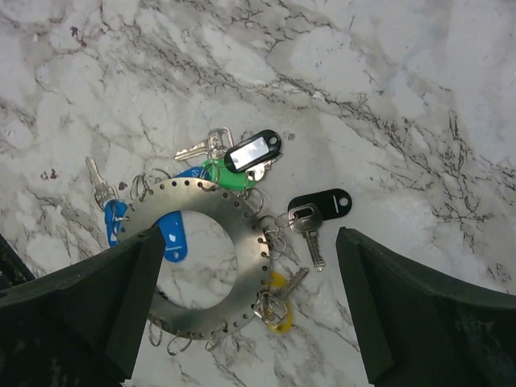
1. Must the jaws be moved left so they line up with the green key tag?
Yes
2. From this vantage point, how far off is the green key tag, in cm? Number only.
25.9
